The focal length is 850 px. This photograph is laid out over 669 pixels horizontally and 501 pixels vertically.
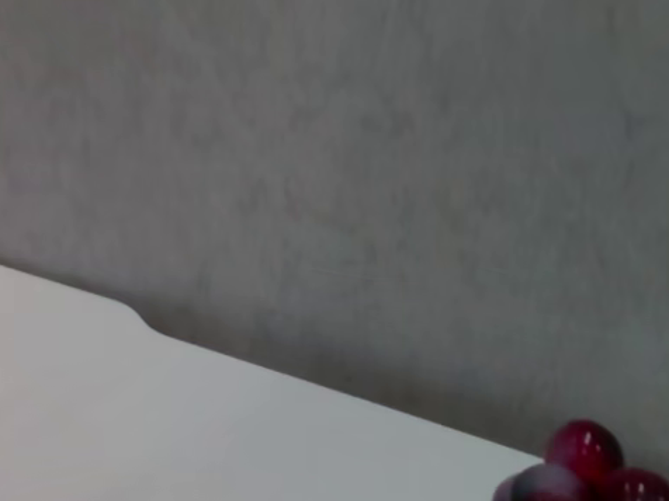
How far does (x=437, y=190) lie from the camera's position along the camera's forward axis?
513mm

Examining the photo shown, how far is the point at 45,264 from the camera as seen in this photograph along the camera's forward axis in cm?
67.6

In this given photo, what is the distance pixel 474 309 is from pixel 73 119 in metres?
0.315

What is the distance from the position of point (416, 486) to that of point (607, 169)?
204 millimetres

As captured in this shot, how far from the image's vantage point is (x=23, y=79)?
0.625m

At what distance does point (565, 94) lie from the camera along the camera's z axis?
18.11 inches

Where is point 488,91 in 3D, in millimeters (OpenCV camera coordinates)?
(88, -91, 480)

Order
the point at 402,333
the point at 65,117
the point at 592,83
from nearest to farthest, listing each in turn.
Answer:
the point at 592,83 → the point at 402,333 → the point at 65,117

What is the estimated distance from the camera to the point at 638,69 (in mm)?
438

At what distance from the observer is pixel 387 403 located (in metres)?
0.572

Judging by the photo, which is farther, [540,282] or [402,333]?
[402,333]

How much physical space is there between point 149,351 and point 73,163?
15.6cm

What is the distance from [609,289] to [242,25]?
27.5 centimetres

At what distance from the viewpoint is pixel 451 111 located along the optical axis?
49.4 centimetres

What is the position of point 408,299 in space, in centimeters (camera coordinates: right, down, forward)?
(4.7, 3.2, 54.2)

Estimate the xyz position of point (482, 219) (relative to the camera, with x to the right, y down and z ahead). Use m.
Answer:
(0.089, -0.019, 0.505)

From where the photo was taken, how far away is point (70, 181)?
63.8cm

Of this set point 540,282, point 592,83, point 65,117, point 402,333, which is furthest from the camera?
point 65,117

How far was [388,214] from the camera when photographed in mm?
531

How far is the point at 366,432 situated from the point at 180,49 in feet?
0.896

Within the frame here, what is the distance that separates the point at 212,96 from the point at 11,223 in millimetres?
220

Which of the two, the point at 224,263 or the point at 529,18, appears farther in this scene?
the point at 224,263
